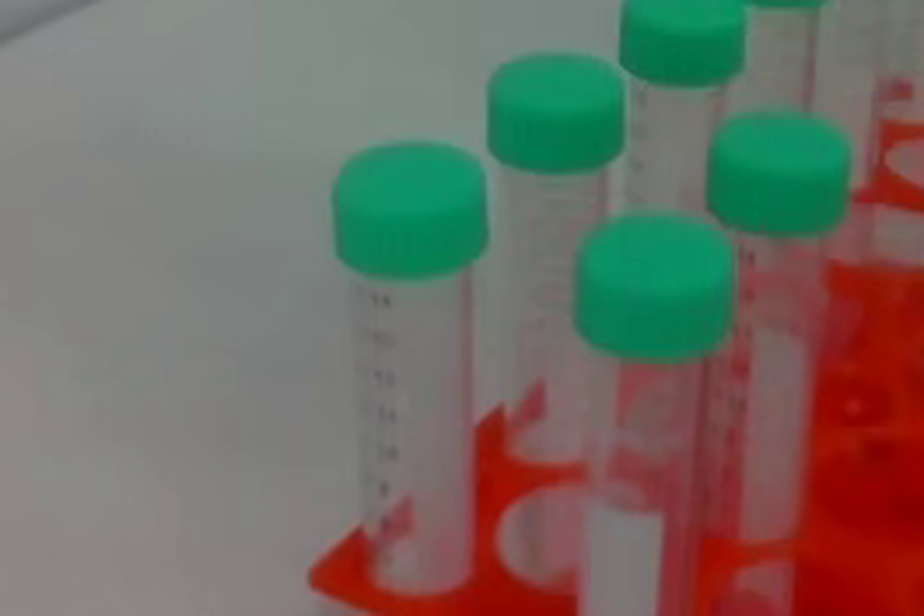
The green cap near (404, 201) lies at roughly 27.9cm from the camera.
The width of the green cap near (404, 201) is 2.0cm.
